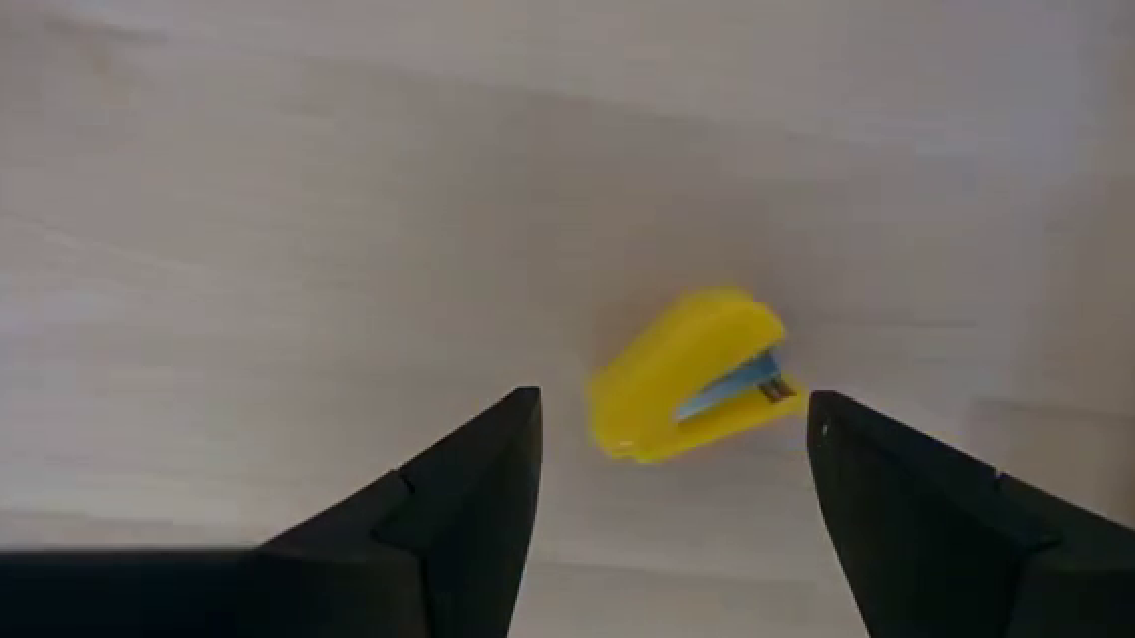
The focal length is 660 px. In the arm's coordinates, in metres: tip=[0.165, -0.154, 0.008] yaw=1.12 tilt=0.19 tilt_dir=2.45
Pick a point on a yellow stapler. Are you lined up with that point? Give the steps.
Yellow stapler: at (685, 375)
Spot straight below the gripper: (677, 399)
Gap right in the image: about 0.001 m
Gap up in the image: about 0.005 m
Image right, in the arm's axes = (cos(yaw), sin(yaw)) = (cos(1.12), sin(1.12)) = (0.436, 0.900)
Image up, in the arm's axes = (-sin(yaw), cos(yaw)) = (-0.900, 0.436)
Move = gap right * image right + gap up * image up = 0.001 * (0.436, 0.900) + 0.005 * (-0.900, 0.436) = (-0.004, 0.003) m
Target = tip + move = (0.165, -0.154) + (-0.004, 0.003) = (0.161, -0.151) m
Distance to move = sqrt((-0.004)^2 + 0.003^2) = 0.005 m
Lined up (within 0.02 m)? 0.005 < 0.02, so yes
